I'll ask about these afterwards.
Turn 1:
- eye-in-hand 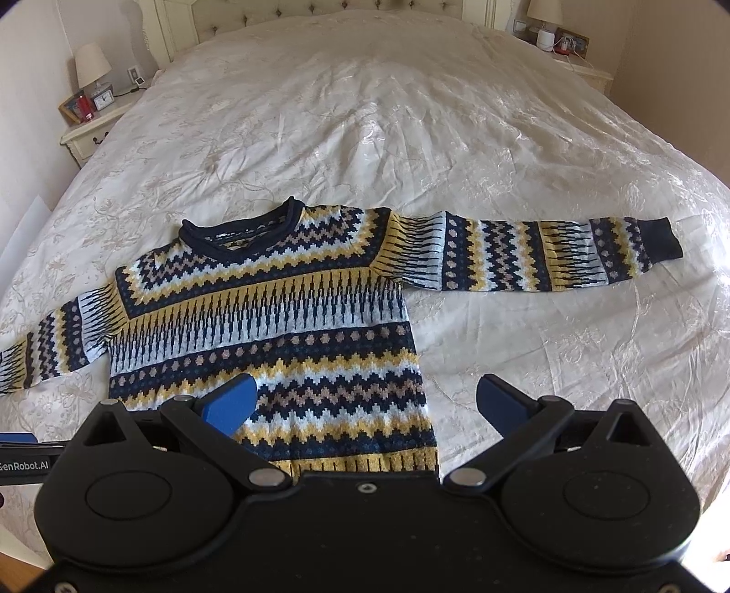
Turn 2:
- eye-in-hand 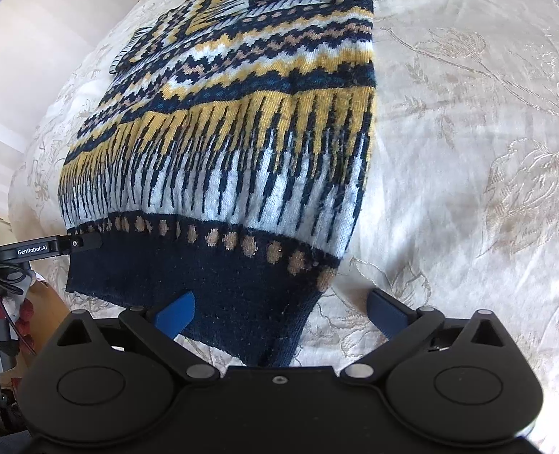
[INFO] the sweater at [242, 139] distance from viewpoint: 0.160 metres.
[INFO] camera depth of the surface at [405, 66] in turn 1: 0.891 metres.
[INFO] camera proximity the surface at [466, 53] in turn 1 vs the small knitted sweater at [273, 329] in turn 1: The small knitted sweater at [273, 329] in turn 1.
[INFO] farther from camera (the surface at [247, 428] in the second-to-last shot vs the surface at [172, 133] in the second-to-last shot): The surface at [172, 133] in the second-to-last shot.
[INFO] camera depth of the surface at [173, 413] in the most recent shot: 0.041 metres.
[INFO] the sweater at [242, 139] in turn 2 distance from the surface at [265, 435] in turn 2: 0.155 metres.
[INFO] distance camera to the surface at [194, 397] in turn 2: 0.047 metres.
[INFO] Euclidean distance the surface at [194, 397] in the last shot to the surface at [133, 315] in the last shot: 0.047 metres.
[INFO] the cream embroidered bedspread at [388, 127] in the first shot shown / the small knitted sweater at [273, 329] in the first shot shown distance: 0.497 metres.
